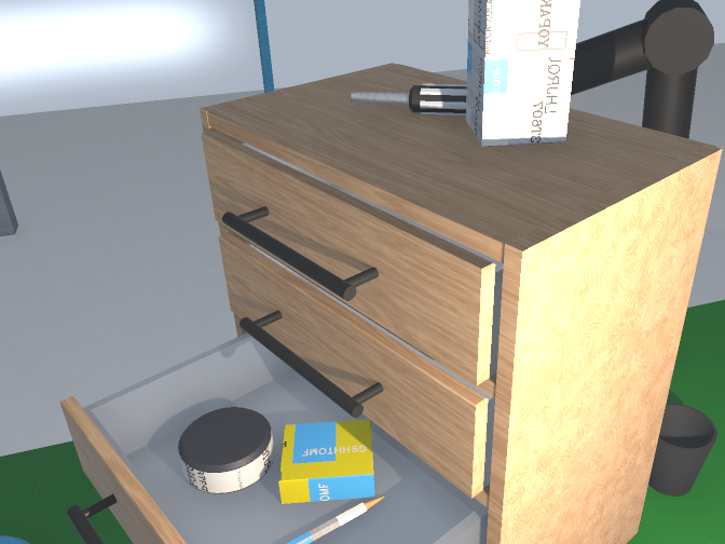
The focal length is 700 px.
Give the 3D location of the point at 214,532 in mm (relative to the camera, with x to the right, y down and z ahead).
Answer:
(-126, 222, 608)

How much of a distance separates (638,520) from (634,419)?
17.7 cm

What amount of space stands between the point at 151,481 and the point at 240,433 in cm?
9.2

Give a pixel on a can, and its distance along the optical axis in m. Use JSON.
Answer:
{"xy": [227, 450], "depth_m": 0.643}

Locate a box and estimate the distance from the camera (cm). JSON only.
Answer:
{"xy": [326, 462], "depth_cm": 63.2}

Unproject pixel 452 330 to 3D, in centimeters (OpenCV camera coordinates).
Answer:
(5.7, 3.7, 44.2)

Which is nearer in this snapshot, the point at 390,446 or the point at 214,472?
the point at 214,472

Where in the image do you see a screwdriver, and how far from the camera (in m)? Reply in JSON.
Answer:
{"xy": [422, 98], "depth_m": 0.590}

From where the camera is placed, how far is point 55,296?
103.81 inches

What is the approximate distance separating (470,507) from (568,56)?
1.256ft

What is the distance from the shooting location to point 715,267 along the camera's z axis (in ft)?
8.49

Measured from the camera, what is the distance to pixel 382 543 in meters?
0.59

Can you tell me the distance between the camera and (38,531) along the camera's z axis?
0.77 meters

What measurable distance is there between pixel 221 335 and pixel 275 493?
1768 mm

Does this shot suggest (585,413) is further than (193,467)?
No

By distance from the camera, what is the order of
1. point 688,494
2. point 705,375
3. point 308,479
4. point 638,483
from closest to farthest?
point 308,479 → point 638,483 → point 688,494 → point 705,375

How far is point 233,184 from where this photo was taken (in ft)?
2.02

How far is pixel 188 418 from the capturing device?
72.7cm

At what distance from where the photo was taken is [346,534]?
0.60 meters

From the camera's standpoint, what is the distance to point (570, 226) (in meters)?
0.41

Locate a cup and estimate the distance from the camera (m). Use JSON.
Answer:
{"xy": [679, 461], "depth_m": 0.719}
